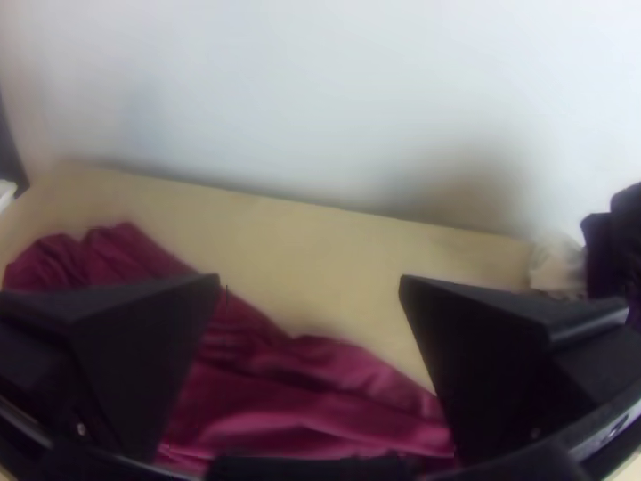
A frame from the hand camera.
The spot at pixel [438, 201] — depth?
Options: 33.4 centimeters | 53.8 centimeters
53.8 centimeters
Of the spot at pixel [304, 351] and the spot at pixel [125, 98], which sits deeper in the scene?
Options: the spot at pixel [125, 98] | the spot at pixel [304, 351]
the spot at pixel [125, 98]
For the spot at pixel [320, 78] and the spot at pixel [418, 387], how much farther from the camera is the first?
Options: 19.7 centimeters | 34.1 centimeters
19.7 centimeters
Work out which of the spot at pixel [302, 151] and the spot at pixel [465, 92] is closer to the camera.
Options: the spot at pixel [465, 92] | the spot at pixel [302, 151]
the spot at pixel [465, 92]
